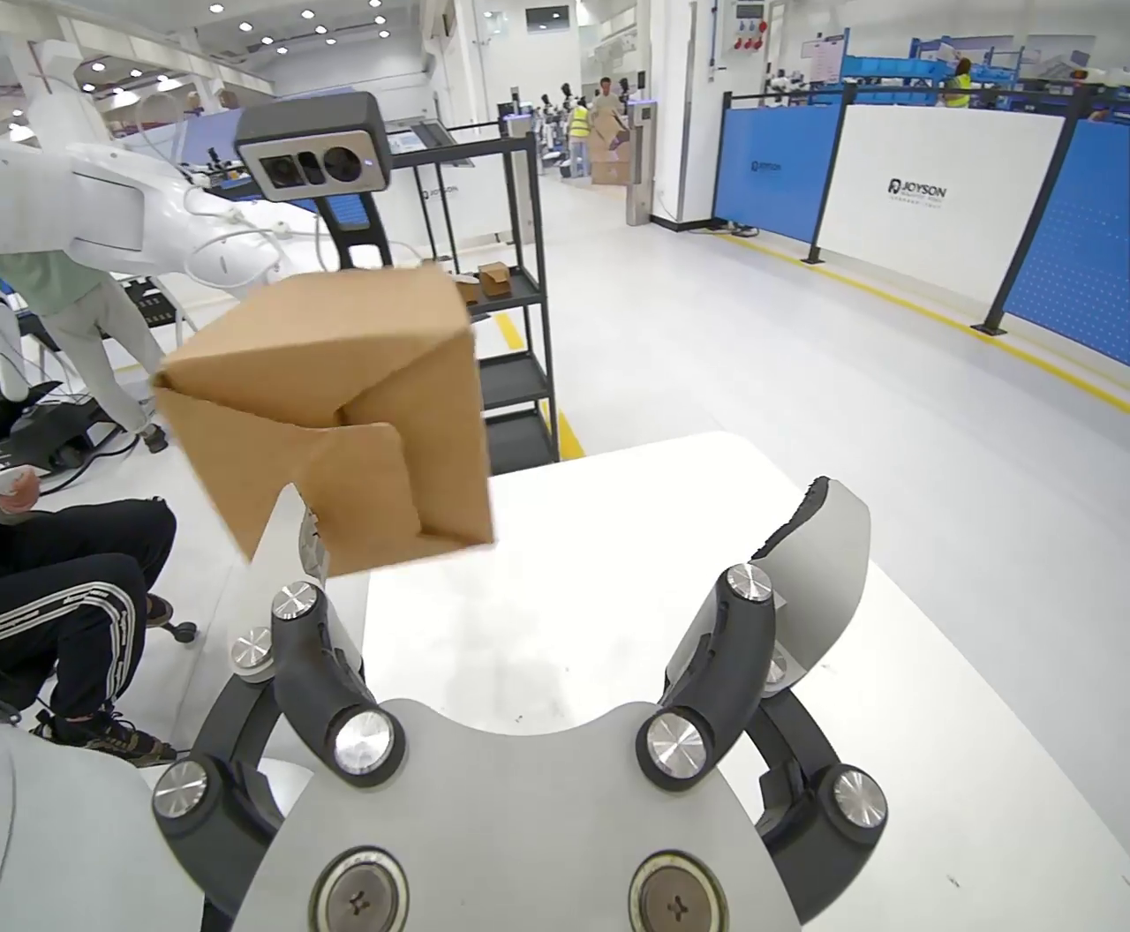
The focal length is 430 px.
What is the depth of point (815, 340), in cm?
222.9
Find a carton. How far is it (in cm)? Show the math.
Position in the image: (339, 387)
Edge pixels: (185, 451), (480, 392)
Apparent size = sqrt((480 - 185)^2 + (451 - 392)^2) = 301 px
True size: about 8.3 cm
Depth = focal length * true size / apparent size = 430 * 8.3 / 301 = 11.9 cm
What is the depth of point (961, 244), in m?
2.14
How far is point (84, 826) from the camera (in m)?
0.25
